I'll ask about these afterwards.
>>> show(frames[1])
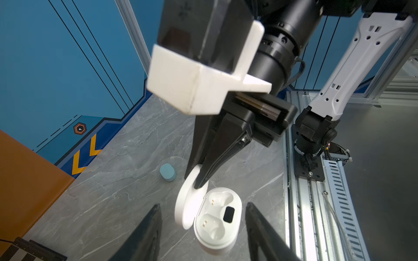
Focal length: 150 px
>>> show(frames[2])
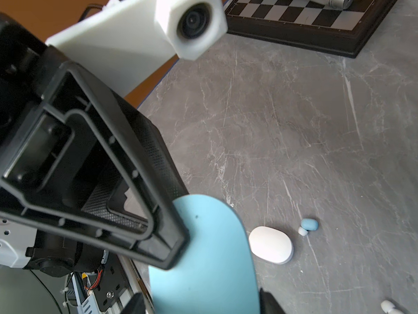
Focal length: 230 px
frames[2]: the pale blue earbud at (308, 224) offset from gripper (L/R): 14.2 centimeters right.
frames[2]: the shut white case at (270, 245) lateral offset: 9.1 centimeters right.
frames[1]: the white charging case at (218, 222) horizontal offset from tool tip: 1.3 centimeters right.
